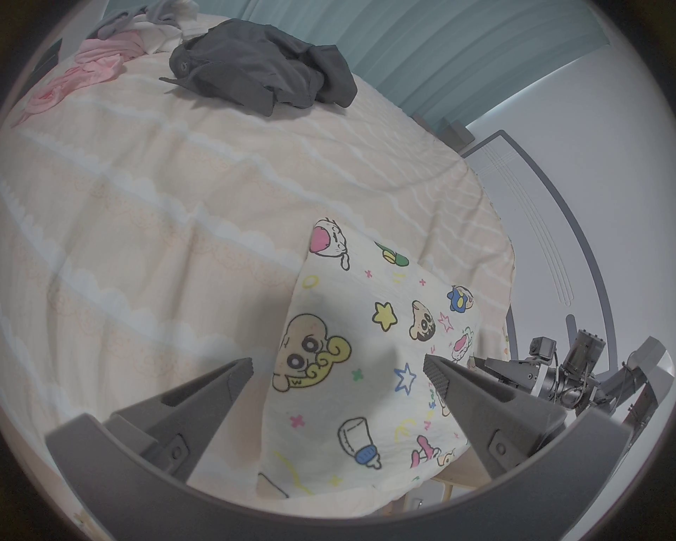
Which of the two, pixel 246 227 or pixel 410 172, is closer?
pixel 246 227

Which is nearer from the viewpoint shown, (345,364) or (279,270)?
(345,364)

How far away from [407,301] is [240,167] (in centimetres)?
19.1

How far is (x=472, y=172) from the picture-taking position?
24.34 inches

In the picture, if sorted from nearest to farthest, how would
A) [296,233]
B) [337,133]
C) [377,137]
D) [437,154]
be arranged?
[296,233] → [337,133] → [377,137] → [437,154]

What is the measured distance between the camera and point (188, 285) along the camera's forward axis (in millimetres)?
93

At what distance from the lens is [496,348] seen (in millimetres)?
372

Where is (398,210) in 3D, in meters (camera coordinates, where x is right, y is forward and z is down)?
(0.095, 0.268, -0.093)

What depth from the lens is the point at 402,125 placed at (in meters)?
0.599

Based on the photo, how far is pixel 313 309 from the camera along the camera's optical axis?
108mm

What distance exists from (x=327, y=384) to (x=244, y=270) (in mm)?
90

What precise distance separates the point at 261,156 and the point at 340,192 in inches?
3.75

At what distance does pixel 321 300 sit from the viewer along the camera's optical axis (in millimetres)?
114

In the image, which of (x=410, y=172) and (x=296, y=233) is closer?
(x=296, y=233)

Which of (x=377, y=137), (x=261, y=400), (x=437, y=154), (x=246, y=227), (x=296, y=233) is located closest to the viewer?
(x=261, y=400)

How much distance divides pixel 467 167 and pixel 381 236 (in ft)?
2.429

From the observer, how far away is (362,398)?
0.310 feet

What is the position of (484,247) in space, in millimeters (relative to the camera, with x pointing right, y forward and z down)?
(415, 424, -65)

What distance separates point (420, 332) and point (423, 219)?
0.797 ft

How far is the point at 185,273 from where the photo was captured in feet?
0.309

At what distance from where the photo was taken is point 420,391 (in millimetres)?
122

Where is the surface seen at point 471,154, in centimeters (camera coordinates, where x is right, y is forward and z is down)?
(91.9, 93.5, -79.0)

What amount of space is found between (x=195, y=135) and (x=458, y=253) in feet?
1.646
